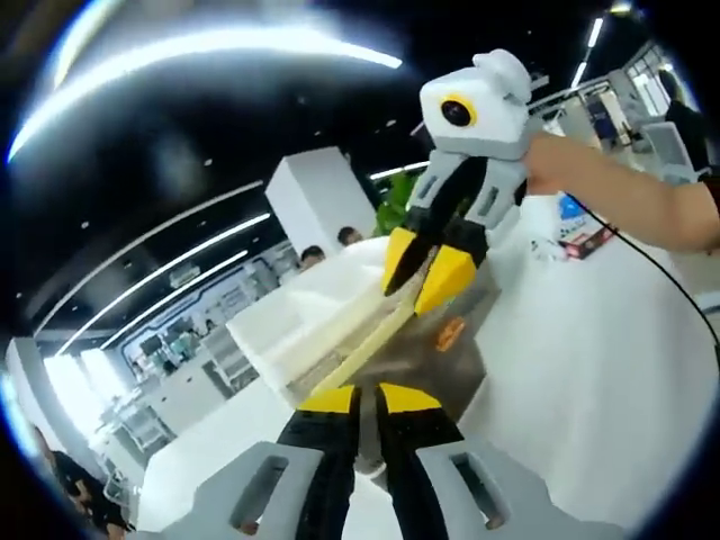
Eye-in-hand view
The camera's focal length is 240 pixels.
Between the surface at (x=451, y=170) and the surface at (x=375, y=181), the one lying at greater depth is the surface at (x=375, y=181).
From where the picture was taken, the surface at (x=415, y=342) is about 0.17 m away.
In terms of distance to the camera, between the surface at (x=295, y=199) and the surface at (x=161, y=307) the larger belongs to the surface at (x=161, y=307).
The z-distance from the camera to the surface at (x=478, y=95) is 0.10 m.
